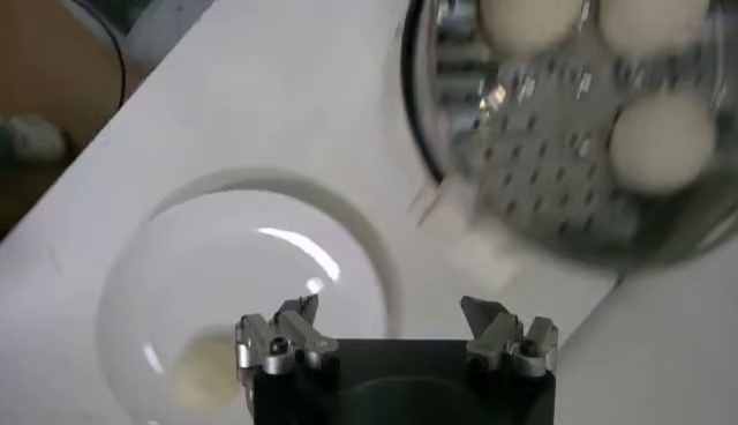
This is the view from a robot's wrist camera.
### Hey, which is nearer the camera, pixel [570, 248] or pixel [603, 305]?
pixel [570, 248]

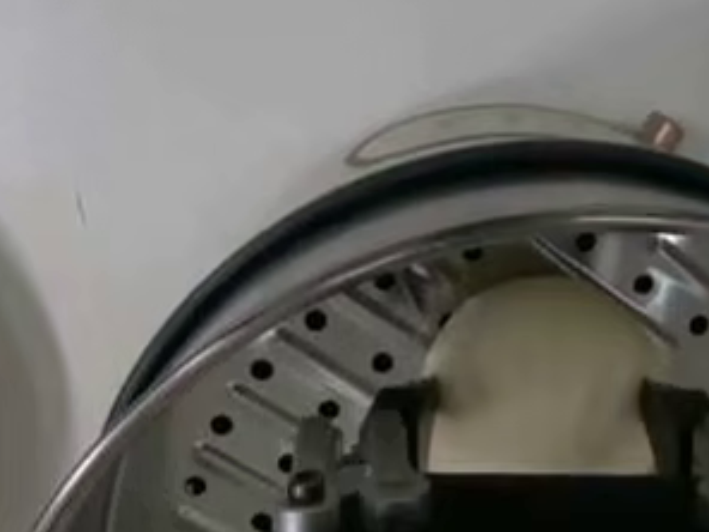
### Hey, which is nearer the camera, pixel [576, 207] or pixel [585, 113]?
pixel [576, 207]

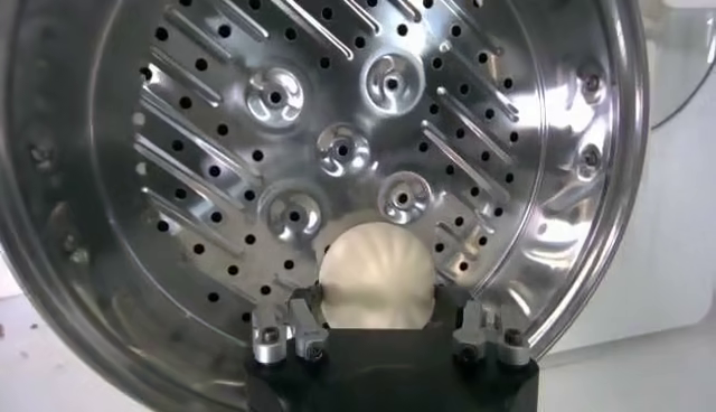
### Hey, which is nearer the camera, pixel [358, 34] or pixel [43, 358]?
pixel [358, 34]

